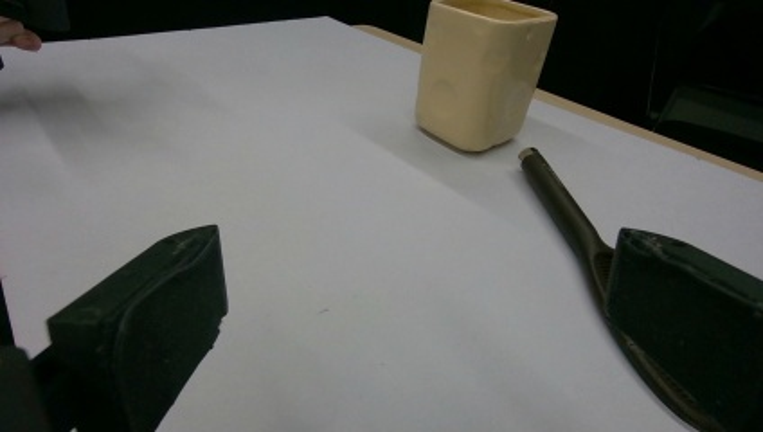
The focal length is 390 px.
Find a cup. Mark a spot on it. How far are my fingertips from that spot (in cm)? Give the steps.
Where the fingertips would meet: pixel (411, 238), depth ~ 11.2 cm
Cup: pixel (486, 35), depth ~ 27.9 cm
Ahead = object depth - fingertip depth = 27.9 - 11.2 = 16.7 cm
Right of the fingertips ~ 6.7 cm
Down from the fingertips ~ -13.5 cm
Straight-line distance = sqrt(ahead**2 + right**2 + down**2) = sqrt(16.7**2 + 6.7**2 + (-13.5)**2) = 22.5 cm
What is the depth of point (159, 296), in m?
0.06
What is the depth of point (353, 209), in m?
0.27
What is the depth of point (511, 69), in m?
0.30
